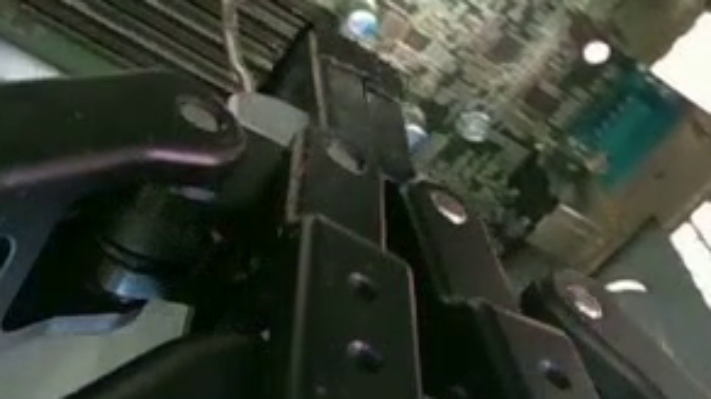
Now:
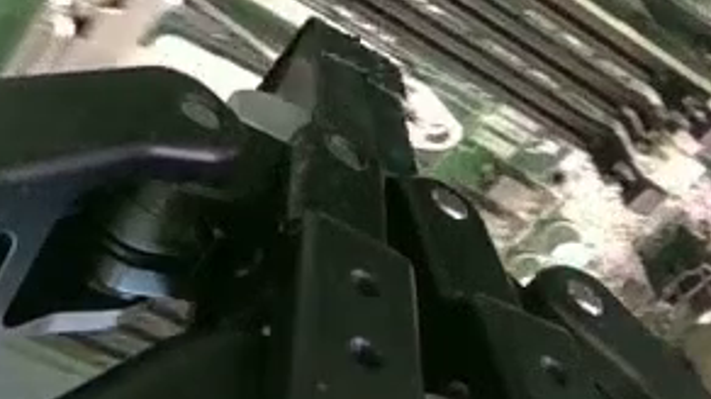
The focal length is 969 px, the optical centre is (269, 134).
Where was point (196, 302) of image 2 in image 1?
on the gripper
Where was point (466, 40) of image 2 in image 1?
out of view
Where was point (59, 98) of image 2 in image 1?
on the gripper
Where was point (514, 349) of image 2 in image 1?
on the gripper
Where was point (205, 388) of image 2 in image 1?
on the gripper
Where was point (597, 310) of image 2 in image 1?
on the gripper
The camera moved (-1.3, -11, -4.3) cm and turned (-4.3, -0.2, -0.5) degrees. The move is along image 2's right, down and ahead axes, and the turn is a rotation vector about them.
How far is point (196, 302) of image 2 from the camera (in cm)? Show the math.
Same point in image 1: it moves with the camera, so can't triangulate
Estimated depth ≈ 11.7 cm
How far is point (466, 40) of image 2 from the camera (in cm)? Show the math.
Same point in image 1: out of view, so can't triangulate
Estimated depth ≈ 20.7 cm
